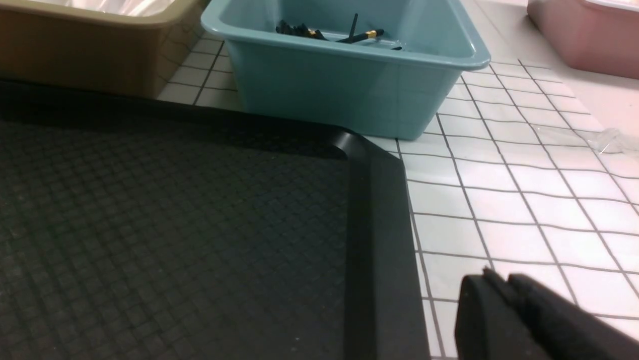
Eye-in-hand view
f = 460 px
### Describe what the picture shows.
A black textured tray sits on a white surface with a dark grid pattern, with tan, light blue and pink bins behind it and a dark gripper at the lower right.

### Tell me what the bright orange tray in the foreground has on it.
The foreground tray is black, and looks empty.

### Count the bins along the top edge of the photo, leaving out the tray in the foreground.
There are three bins.

### how much further back is the surface at 80,48 compared to the surface at 120,222
0.075 metres

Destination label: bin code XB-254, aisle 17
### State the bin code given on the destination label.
XB-254

